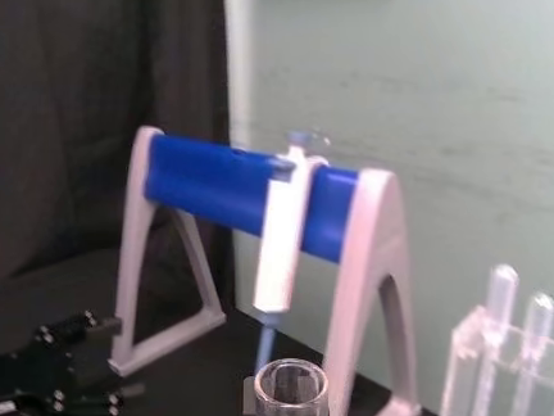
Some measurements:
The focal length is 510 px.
From this vantage point, how far off is pixel <9, 366> in metres? -> 0.40 m
From this vantage point, how far off is pixel <439, 25> in metres? -> 0.71 m
From this vantage point, how far off is pixel <41, 289> in metres? -> 0.77 m
